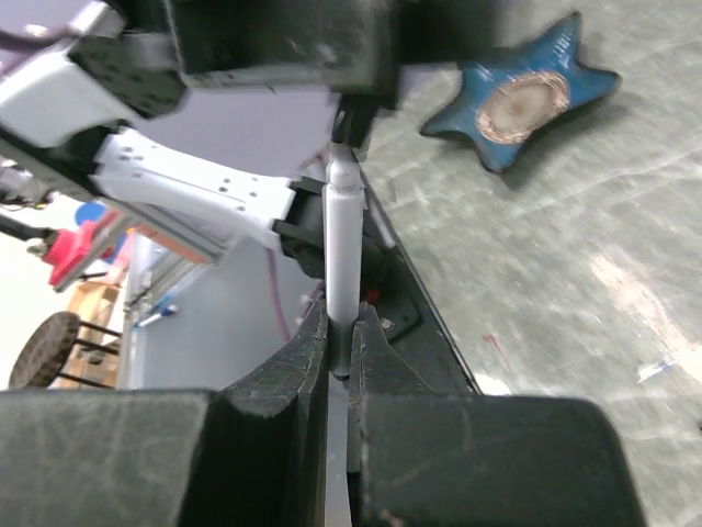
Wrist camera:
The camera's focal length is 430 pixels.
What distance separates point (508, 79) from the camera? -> Maybe 53.4 centimetres.
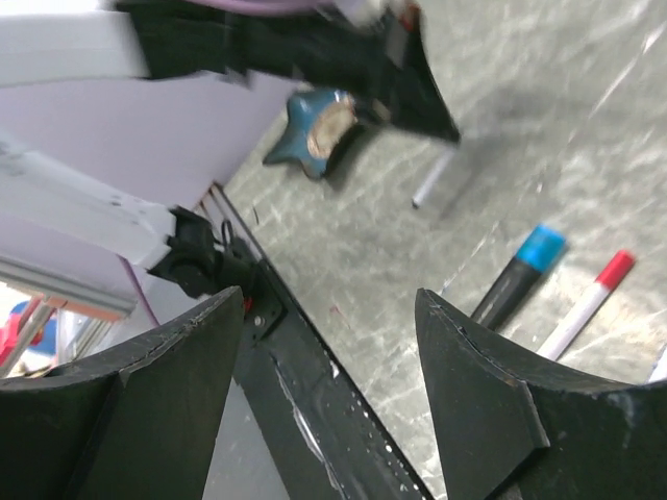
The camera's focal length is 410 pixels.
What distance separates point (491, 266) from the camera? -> Maybe 36.7 centimetres.
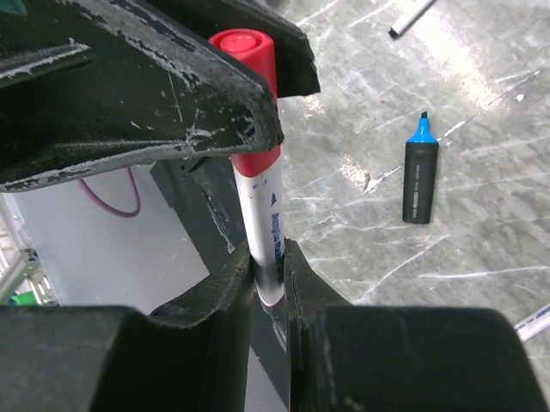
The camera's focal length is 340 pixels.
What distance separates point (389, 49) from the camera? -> Maybe 31.4 centimetres.
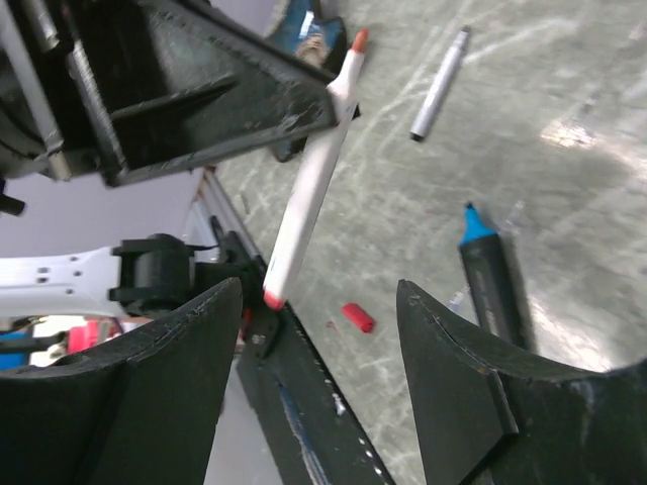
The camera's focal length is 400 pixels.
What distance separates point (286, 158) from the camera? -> Maybe 40.9 centimetres.
